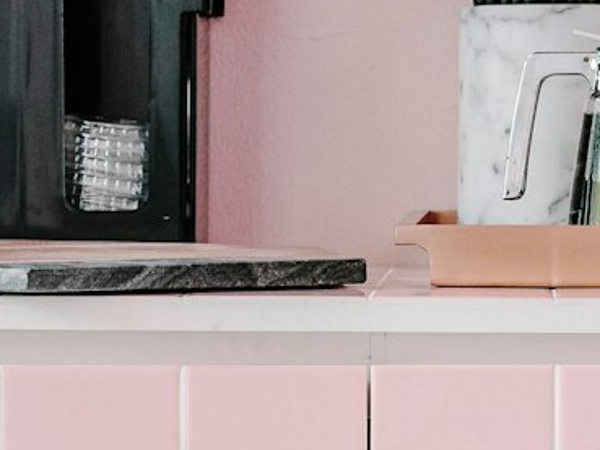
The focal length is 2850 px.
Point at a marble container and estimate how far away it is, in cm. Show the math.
Location: (556, 108)
Edge pixels: (469, 220), (581, 2)
Span in pixels = √((581 − 469)² + (220 − 2)²) = 245 px
Real span ≈ 14.2 cm
Depth = focal length × real span / span in pixels = 2850 × 14.2 / 245 = 165.2 cm
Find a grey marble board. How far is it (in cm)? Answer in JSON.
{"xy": [69, 267], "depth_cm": 152.1}
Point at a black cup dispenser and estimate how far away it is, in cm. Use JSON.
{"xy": [41, 56], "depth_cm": 171.1}
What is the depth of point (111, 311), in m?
1.529
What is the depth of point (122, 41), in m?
1.745
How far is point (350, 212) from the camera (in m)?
1.823
